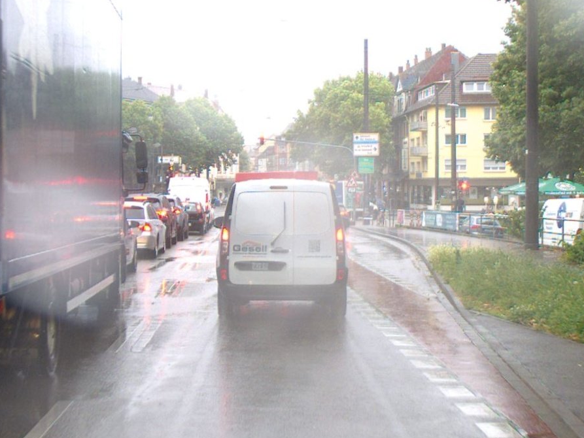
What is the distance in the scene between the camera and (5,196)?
6647 mm

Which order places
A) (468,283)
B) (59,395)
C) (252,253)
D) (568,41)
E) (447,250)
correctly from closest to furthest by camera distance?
(59,395), (252,253), (468,283), (447,250), (568,41)

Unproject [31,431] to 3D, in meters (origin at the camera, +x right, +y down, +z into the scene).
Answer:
(-1.60, 1.24, 6.52)

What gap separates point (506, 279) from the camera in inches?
644

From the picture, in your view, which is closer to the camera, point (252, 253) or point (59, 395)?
point (59, 395)

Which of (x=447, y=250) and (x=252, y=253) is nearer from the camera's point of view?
(x=252, y=253)

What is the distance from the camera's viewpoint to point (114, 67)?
678cm

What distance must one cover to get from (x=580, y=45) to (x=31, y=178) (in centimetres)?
4698

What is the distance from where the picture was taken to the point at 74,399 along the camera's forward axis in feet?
21.7

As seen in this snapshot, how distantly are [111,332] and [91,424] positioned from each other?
21.8 inches

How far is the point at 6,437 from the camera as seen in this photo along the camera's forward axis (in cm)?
651

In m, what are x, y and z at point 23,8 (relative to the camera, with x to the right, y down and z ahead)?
(-1.70, -1.27, 6.68)

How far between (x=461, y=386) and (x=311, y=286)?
4.77 meters

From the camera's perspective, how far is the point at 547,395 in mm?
8687

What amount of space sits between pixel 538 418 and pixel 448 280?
11.9 meters

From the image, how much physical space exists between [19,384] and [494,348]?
6.03m

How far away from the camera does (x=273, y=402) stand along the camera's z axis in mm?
13419

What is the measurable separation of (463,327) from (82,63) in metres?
8.05

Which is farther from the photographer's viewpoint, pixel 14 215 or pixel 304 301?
pixel 304 301

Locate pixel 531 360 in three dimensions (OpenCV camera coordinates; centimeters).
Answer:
(233, 131, 1026)

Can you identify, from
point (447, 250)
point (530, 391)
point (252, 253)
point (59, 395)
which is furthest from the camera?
point (447, 250)

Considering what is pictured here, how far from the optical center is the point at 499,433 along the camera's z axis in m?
7.05

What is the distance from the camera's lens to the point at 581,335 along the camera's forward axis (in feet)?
38.3
